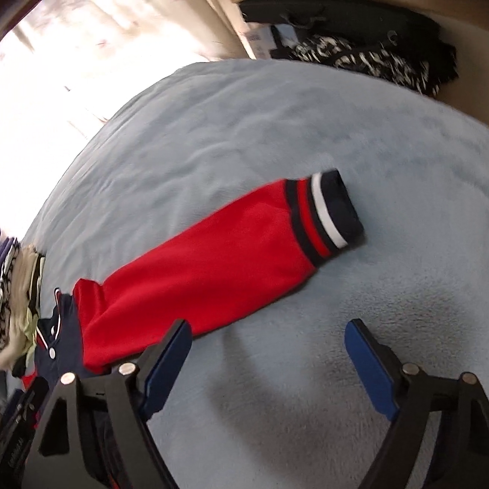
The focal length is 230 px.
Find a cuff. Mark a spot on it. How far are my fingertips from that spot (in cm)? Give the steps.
Where the fingertips would meet: at (270, 322), depth ~ 12.9 cm
Cuff: at (324, 218), depth ~ 13.8 cm
Forward = object depth - fingertip depth = 13.8 - 12.9 = 0.9 cm
Right of the fingertips ~ 3.3 cm
Down from the fingertips ~ -6.1 cm
Distance = sqrt(forward**2 + right**2 + down**2) = sqrt(0.9**2 + 3.3**2 + (-6.1)**2) = 7.0 cm
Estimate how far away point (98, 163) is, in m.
0.468
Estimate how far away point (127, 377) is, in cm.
6.3
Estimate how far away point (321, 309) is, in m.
0.133
